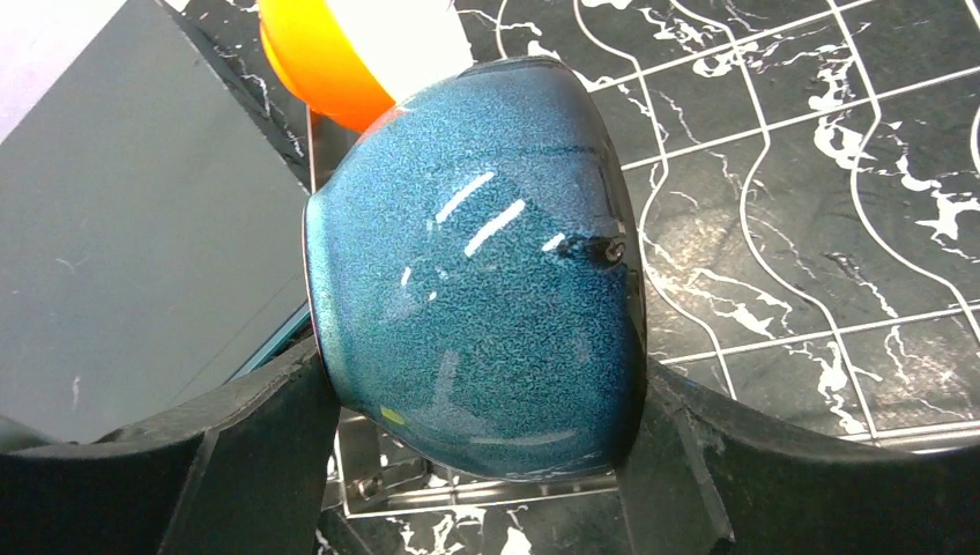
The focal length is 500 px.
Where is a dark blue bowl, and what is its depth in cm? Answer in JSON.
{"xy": [474, 274], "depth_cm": 9.4}
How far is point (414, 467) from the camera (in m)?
0.260
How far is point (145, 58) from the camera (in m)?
0.333
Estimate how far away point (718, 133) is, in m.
0.246
